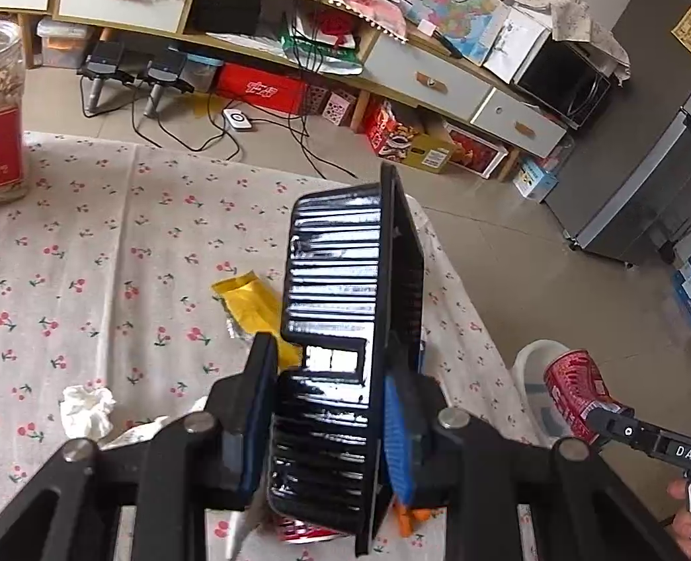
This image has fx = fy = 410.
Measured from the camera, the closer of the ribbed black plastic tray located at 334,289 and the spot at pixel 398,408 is the spot at pixel 398,408.
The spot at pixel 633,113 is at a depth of 130.0 centimetres.
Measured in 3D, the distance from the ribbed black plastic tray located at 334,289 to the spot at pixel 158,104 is 111.5 centimetres.
